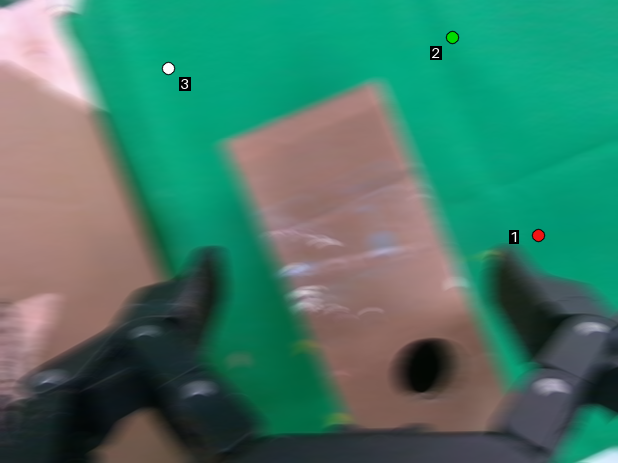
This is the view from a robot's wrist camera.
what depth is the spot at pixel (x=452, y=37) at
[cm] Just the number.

29.3

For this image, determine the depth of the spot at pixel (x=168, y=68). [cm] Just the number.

29.1

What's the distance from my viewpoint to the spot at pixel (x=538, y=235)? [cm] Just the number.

30.8

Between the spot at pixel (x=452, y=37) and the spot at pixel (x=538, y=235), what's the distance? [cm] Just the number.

15.9

